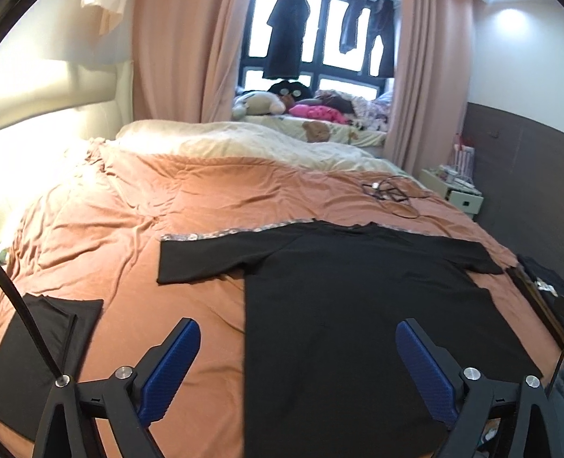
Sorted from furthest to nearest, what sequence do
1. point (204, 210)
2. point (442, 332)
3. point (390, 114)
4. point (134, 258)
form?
point (390, 114) → point (204, 210) → point (134, 258) → point (442, 332)

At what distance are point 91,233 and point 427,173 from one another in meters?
1.974

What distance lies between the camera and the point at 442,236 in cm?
68.9

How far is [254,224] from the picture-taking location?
26.84 inches

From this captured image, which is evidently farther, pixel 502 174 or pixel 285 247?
pixel 502 174

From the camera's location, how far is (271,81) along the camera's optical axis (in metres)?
1.974

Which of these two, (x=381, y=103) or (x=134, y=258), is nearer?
(x=134, y=258)

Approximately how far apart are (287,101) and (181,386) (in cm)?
204.2

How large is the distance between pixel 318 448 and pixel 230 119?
1635mm

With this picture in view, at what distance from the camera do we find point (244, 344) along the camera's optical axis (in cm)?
32.9

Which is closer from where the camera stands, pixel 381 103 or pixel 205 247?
pixel 205 247

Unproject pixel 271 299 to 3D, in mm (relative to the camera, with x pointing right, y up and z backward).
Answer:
(-20, -122, -419)

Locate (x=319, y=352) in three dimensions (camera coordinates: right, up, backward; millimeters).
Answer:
(53, -178, -324)

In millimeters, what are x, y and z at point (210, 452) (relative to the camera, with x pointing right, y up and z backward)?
(-88, -254, -191)

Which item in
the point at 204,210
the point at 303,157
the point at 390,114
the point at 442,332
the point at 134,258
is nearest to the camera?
the point at 442,332

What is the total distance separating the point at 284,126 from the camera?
1596mm

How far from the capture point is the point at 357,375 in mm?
289

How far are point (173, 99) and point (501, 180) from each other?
2.343 metres

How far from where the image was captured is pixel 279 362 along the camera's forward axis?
0.305 meters

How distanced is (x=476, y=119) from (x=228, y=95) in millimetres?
1902

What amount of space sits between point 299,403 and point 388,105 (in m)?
2.135

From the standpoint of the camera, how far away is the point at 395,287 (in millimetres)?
469

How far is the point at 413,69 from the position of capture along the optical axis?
1.303 metres
